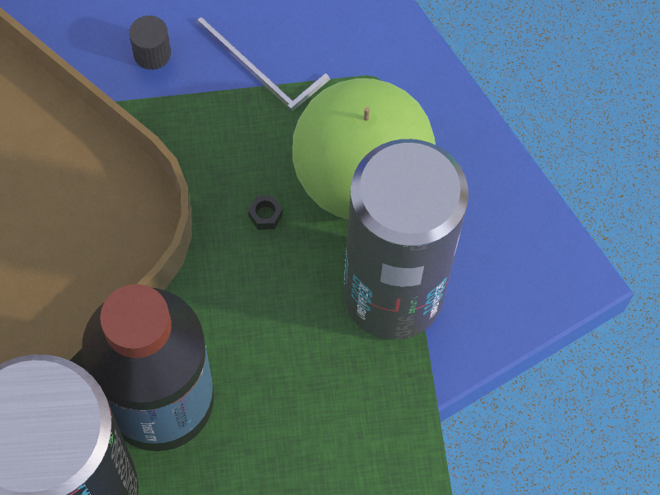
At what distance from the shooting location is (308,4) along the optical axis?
0.851 m

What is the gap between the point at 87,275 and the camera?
78.0 cm

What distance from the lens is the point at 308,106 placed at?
0.767 metres

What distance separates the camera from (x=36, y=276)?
0.779m

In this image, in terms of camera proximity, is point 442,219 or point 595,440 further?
point 595,440

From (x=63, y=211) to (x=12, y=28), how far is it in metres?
0.108

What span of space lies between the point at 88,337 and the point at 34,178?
15.8 cm

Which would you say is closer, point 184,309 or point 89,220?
point 184,309

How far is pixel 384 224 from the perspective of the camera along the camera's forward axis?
0.651 metres

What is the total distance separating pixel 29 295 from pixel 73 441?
0.170 m

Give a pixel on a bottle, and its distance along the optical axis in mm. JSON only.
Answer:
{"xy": [150, 366], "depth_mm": 658}

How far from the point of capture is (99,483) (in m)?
0.638

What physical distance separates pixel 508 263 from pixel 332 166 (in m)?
0.116

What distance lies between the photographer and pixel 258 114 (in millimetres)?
822

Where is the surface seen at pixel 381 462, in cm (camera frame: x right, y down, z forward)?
(2.6, 10.9, 74.6)

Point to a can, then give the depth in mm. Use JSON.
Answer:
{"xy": [402, 237], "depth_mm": 650}

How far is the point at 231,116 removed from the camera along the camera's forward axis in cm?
82.1

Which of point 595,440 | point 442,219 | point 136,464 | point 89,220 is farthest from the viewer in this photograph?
point 595,440

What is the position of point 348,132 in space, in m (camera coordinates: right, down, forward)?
(0.009, -0.058, 0.742)
